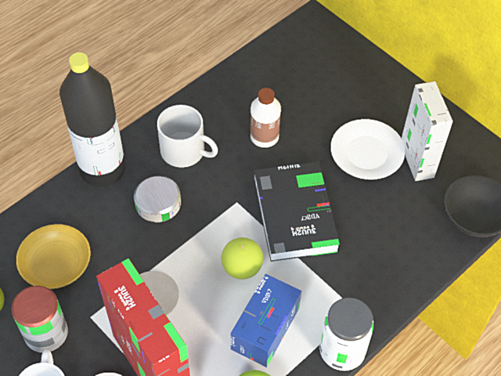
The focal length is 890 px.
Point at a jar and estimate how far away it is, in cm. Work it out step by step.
Pixel: (346, 334)
Edges: (323, 329), (369, 338)
Size in pixels = sqrt((369 - 323)**2 + (338 - 329)**2) = 47 px
Physical size ~ 7.4 cm
Distance from the camera = focal length * physical size / size in pixels = 890 * 7.4 / 47 = 140.1 cm
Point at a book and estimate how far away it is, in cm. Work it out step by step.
Pixel: (296, 211)
Edges: (261, 218), (329, 204)
Size in pixels = sqrt((329 - 261)**2 + (218 - 204)**2) = 69 px
Physical size ~ 12.8 cm
Distance from the camera = focal length * physical size / size in pixels = 890 * 12.8 / 69 = 165.1 cm
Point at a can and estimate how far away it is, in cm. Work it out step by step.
Pixel: (40, 318)
Edges: (19, 328), (60, 309)
Size in pixels = sqrt((60 - 19)**2 + (328 - 309)**2) = 45 px
Physical size ~ 7.0 cm
Distance from the camera = focal length * physical size / size in pixels = 890 * 7.0 / 45 = 138.4 cm
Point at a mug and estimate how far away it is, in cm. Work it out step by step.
Pixel: (180, 128)
Edges: (172, 106), (193, 163)
Size in pixels = sqrt((193 - 172)**2 + (163 - 106)**2) = 61 px
Physical size ~ 11.7 cm
Distance from the camera = focal length * physical size / size in pixels = 890 * 11.7 / 61 = 170.7 cm
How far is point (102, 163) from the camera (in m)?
1.635
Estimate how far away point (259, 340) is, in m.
1.454
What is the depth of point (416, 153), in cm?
167.8
